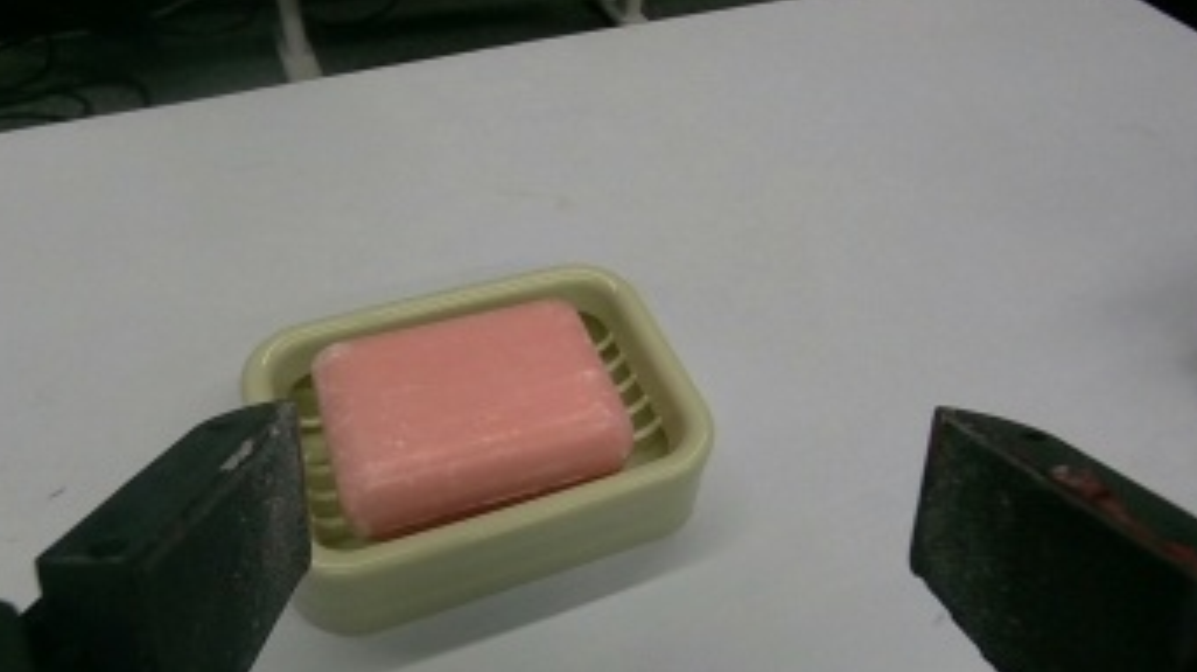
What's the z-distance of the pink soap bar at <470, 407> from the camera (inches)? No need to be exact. 8 inches
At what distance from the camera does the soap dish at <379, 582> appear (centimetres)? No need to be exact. 19 centimetres
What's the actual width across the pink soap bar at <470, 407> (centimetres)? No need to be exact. 7 centimetres
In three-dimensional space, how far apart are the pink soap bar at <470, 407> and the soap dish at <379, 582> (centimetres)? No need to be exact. 5 centimetres
